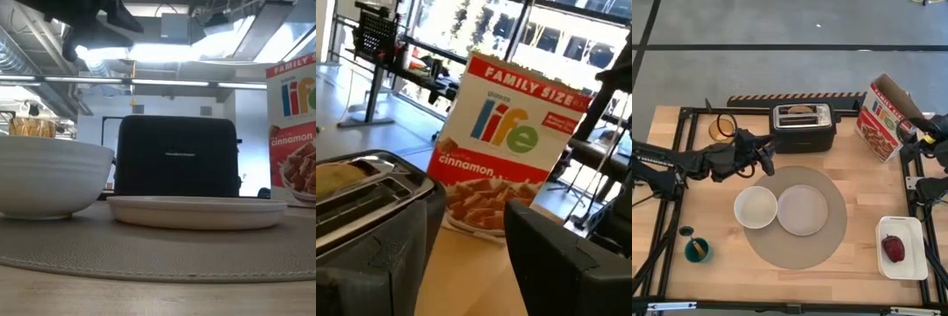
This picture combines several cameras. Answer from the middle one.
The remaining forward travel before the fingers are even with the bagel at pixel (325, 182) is 16 centimeters.
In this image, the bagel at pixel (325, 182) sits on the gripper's left.
